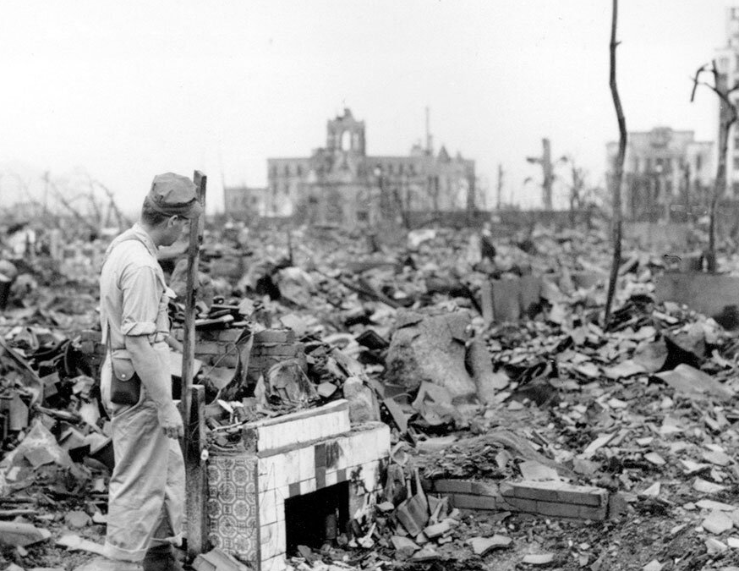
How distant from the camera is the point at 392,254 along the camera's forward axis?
25165 millimetres

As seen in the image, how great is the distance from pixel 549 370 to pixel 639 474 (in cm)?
292

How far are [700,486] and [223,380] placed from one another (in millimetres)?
3101

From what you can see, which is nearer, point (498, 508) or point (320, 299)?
point (498, 508)

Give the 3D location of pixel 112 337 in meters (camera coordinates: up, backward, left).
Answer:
(-0.23, -4.55, 1.14)

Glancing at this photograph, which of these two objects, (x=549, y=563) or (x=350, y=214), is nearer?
(x=549, y=563)

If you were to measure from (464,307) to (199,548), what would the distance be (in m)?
9.03

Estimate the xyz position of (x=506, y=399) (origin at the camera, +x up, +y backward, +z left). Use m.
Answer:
(-1.04, -9.55, -1.24)

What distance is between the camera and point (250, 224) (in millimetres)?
44835

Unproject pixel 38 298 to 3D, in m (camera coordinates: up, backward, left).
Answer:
(-0.20, -16.55, 5.31)

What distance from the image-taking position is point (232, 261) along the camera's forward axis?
16.9 m

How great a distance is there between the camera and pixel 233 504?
5130 mm

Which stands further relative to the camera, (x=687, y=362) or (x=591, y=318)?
(x=591, y=318)

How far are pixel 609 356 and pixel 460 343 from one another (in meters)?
1.84

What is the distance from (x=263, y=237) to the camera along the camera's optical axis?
115ft

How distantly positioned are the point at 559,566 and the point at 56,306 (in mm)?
11218

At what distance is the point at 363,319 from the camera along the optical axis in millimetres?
12439

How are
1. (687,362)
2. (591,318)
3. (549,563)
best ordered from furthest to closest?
(591,318) → (687,362) → (549,563)

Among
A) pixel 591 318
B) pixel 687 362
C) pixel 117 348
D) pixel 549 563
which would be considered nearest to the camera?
pixel 117 348

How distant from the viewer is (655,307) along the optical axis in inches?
499

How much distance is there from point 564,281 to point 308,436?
1197 centimetres

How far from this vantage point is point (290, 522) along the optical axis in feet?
19.7

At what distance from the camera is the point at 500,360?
10.7m
